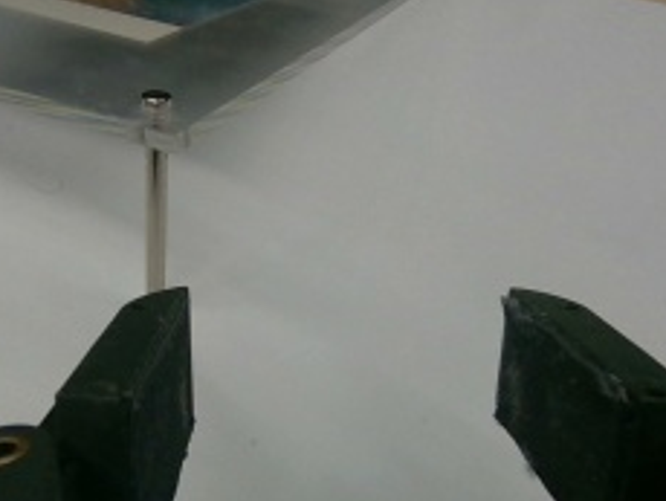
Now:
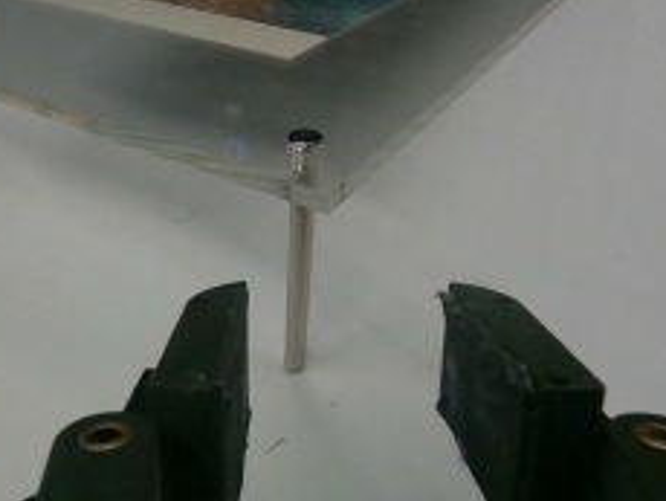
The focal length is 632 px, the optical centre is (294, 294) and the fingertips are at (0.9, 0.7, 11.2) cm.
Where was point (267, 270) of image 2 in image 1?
[133, 234]
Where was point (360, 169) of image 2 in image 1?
[205, 120]
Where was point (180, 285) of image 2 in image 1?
[55, 250]
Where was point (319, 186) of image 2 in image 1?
[170, 132]
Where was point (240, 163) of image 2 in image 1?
[98, 113]
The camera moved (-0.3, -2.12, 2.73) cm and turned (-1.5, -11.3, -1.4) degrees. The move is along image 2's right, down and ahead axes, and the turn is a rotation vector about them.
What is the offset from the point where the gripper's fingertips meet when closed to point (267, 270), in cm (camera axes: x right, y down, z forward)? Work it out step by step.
Same point in image 1: (133, 234)
Lens distortion: small
Corrected for the turn = (133, 234) rotated by (1.5, 11.3, 1.4) degrees = (262, 217)
Parallax in y = 217 − 270 = -53 px
Pixels from centre = 217 − 294 = -77 px
Depth = (focal length × move down − pixels from centre × move ahead) / parallax = (632 × (-2.12) − (-77) × 2.73) / (-53) = (-1339.84 − (-210.21)) / (-53) = -1129.63 / (-53) = 21.3 cm
Right of the camera = (x − centre x) × depth / focal length = (267 − 294) × 21.3 / 632 = -0.9 cm
Down from the camera = (y − centre y) × depth / focal length = (270 − 294) × 21.3 / 632 = -0.8 cm
From the fingertips = (right, down, depth) − fingertips = (-0.9, -0.8, 21.3) − (0.9, 0.7, 11.2) = (-1.8, -1.5, 10.1) cm
Between the fingers? no
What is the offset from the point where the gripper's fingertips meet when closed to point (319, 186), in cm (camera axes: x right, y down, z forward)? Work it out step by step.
Same point in image 1: (170, 132)
Lens distortion: small
Corrected for the turn = (170, 132) rotated by (1.5, 11.3, 1.4) degrees = (300, 116)
Parallax in y = 116 − 186 = -70 px
Pixels from centre = 116 − 294 = -178 px
Depth = (focal length × move down − pixels from centre × move ahead) / parallax = (632 × (-2.12) − (-178) × 2.73) / (-70) = (-1339.84 − (-485.94)) / (-70) = -853.9 / (-70) = 12.2 cm
Right of the camera = (x − centre x) × depth / focal length = (319 − 294) × 12.2 / 632 = 0.5 cm
Down from the camera = (y − centre y) × depth / focal length = (186 − 294) × 12.2 / 632 = -2.1 cm
From the fingertips = (right, down, depth) − fingertips = (0.5, -2.1, 12.2) − (0.9, 0.7, 11.2) = (-0.4, -2.8, 1.0) cm
Between the fingers? no
